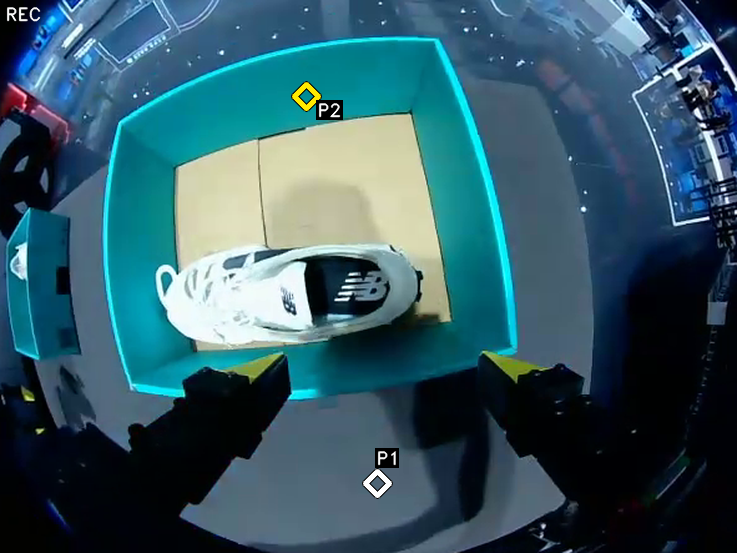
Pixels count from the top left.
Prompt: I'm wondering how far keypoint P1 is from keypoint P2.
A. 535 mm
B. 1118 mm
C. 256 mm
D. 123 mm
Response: A

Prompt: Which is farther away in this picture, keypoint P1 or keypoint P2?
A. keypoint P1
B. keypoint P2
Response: A

